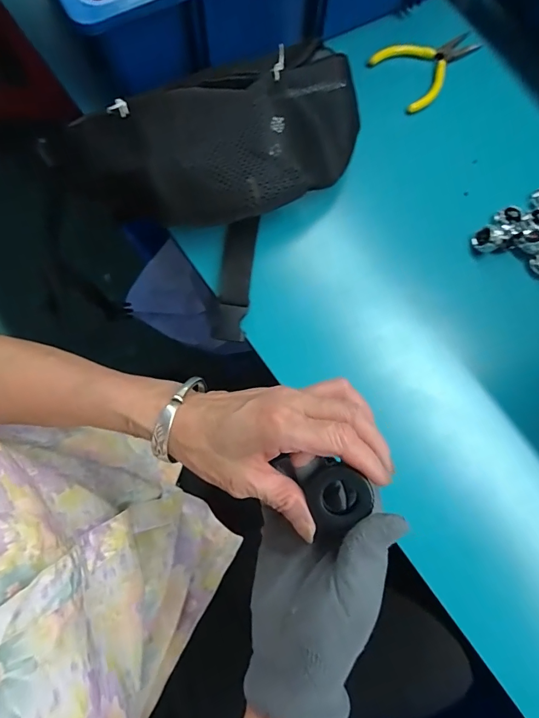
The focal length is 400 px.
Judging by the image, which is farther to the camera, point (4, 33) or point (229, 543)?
point (4, 33)

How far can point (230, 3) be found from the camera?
33.0 cm

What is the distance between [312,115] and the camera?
1.155 ft

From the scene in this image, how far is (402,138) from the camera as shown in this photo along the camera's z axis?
1.366 ft

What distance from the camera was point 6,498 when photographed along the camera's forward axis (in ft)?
0.770

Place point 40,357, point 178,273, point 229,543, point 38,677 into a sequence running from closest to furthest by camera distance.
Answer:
point 38,677 → point 40,357 → point 229,543 → point 178,273

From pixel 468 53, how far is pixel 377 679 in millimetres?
633

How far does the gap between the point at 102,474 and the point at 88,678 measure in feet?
0.539

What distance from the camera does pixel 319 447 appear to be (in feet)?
0.724

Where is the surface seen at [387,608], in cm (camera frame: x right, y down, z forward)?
(10.5, 22.2, 35.1)

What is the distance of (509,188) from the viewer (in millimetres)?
402

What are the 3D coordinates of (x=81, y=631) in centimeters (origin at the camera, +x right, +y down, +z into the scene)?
(-11.7, 17.0, 24.7)

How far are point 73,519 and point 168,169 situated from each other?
0.918 ft

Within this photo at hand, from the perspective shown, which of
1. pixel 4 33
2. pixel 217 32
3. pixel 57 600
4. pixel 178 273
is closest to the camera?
pixel 57 600

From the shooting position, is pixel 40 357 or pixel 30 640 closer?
pixel 30 640

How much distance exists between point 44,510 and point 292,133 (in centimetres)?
34.7

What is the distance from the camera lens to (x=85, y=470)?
1.189ft

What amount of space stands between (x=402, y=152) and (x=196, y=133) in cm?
22.7

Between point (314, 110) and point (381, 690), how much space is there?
1.672ft

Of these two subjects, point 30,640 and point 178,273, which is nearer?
point 30,640

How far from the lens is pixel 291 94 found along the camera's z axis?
1.144 ft

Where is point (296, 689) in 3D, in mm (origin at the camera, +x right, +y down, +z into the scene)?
(15, 179, 214)

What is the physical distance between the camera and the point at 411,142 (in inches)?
16.39
